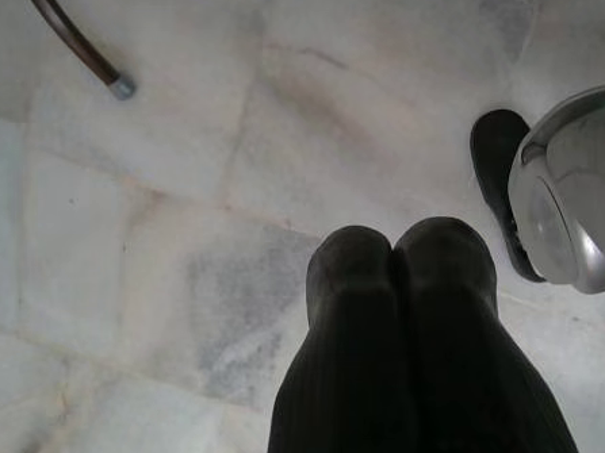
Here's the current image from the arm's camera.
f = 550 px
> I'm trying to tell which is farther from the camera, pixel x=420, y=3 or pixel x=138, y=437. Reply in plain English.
Pixel x=138, y=437, it's more distant.
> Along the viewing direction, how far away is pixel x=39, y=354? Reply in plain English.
76.5 centimetres, roughly.
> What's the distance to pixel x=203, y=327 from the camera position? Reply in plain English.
About 69.9 centimetres.
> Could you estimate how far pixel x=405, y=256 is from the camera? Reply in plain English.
Somewhere near 8.6 centimetres.
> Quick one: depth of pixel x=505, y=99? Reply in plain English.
It's 56.5 centimetres away.
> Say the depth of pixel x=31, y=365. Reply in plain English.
It's roughly 77.2 centimetres from the lens.
